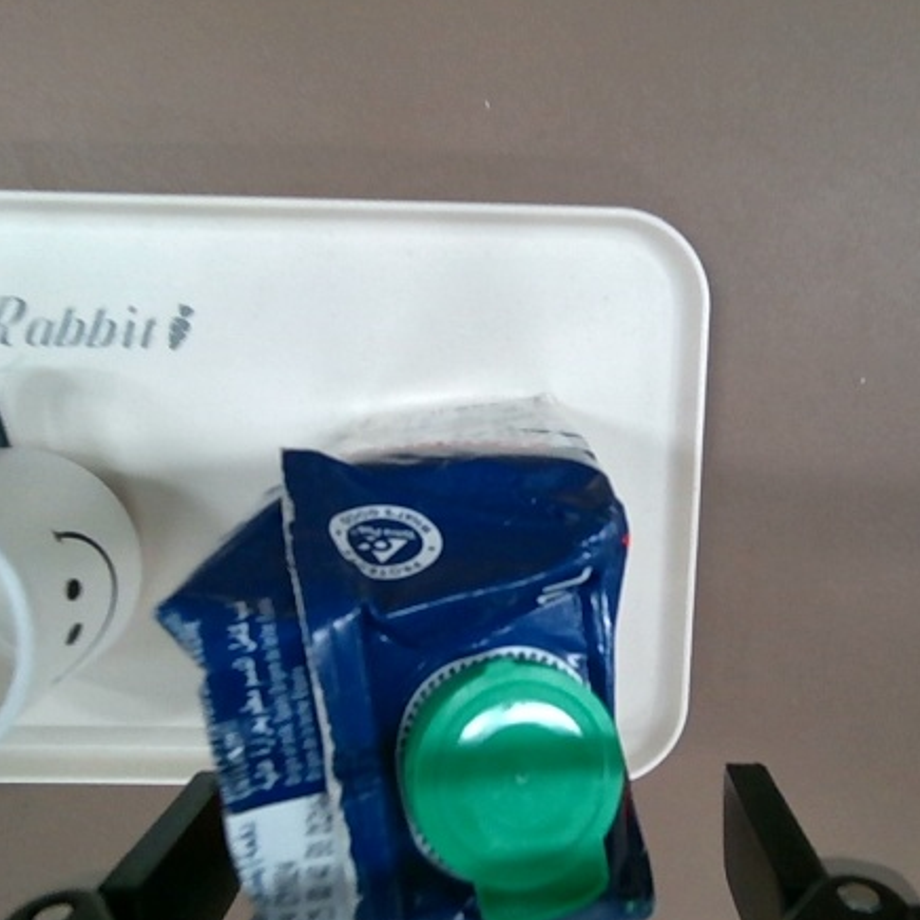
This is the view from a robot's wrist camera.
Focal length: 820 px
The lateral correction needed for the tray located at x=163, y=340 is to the left.
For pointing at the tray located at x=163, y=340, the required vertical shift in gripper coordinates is up.
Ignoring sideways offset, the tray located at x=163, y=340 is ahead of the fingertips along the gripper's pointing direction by 0.149 m.
